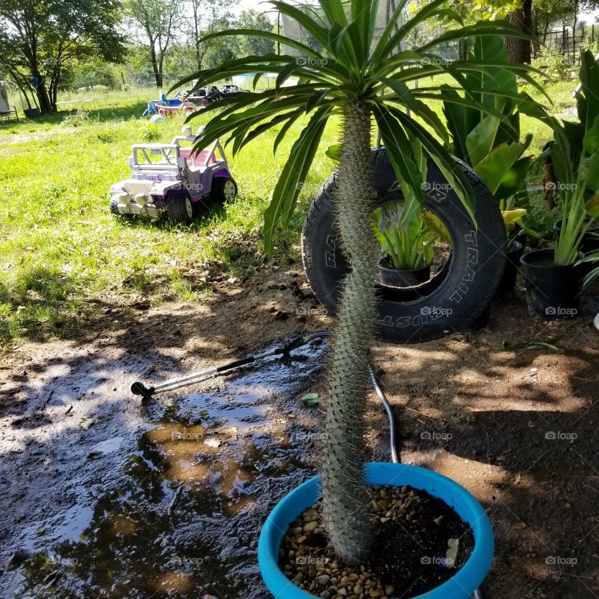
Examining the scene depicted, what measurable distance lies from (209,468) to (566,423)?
1.68 meters

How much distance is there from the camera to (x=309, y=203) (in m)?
6.05

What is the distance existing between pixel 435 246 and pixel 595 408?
8.00 ft

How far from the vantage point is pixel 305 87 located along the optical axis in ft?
4.60

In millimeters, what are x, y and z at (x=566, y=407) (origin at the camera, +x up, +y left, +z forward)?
(-514, -1278, 2645)

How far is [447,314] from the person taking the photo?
10.6 feet

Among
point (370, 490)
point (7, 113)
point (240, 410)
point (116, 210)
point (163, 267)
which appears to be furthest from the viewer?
point (7, 113)

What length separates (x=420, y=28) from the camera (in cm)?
1332

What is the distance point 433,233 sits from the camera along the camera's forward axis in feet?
12.2

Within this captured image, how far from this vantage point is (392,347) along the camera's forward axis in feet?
11.6

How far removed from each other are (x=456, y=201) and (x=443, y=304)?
23.7 inches

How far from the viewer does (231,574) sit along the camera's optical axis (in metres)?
2.07

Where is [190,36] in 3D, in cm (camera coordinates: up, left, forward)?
(775, 321, 1631)

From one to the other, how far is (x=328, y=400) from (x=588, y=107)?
2.86 meters

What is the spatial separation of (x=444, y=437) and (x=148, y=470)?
1434mm

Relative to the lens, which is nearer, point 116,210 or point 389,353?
point 389,353

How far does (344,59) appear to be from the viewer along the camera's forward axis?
4.38 ft

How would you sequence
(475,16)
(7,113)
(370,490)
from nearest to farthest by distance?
(370,490) < (475,16) < (7,113)

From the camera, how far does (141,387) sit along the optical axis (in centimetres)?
320

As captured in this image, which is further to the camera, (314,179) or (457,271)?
(314,179)

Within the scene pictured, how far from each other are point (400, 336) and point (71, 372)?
218 cm

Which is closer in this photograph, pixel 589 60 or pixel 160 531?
pixel 160 531

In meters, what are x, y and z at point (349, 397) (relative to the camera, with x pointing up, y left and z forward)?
(-0.29, -0.15, 1.62)
